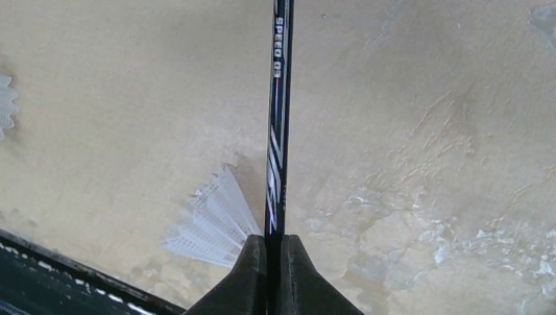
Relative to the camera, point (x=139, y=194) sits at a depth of 325 millimeters.
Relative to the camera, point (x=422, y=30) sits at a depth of 239 millimeters.
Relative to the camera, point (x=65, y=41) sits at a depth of 315 millimeters.
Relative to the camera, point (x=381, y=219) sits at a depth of 269 millimeters.
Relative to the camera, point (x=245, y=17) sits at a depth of 269 millimeters.
